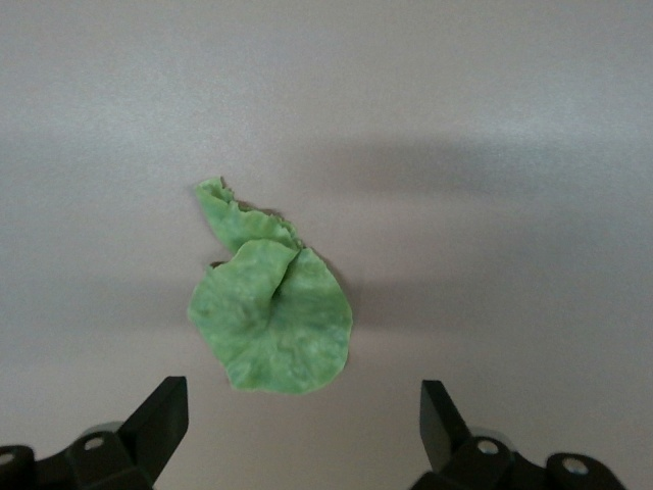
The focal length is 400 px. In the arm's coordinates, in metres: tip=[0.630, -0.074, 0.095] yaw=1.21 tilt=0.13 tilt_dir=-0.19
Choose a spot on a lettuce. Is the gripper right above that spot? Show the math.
Lettuce: pixel (273, 316)
Where the gripper would land: (310, 314)
Gap right in the picture ≈ -0.024 m
Gap up in the picture ≈ -0.001 m
Picture right, in the arm's axes = (cos(yaw), sin(yaw)) = (cos(1.21), sin(1.21)) = (0.353, 0.936)
Picture up, in the arm's axes = (-sin(yaw), cos(yaw)) = (-0.936, 0.353)
Move = gap right * picture right + gap up * picture up = -0.024 * (0.353, 0.936) + (-0.001) * (-0.936, 0.353) = (-0.008, -0.023) m
New position = tip + move = (0.630, -0.074) + (-0.008, -0.023) = (0.622, -0.097) m
Distance to move = sqrt((-0.008)^2 + (-0.023)^2) = 0.024 m
Lined up (within 0.02 m)? 0.024 >= 0.02, so no
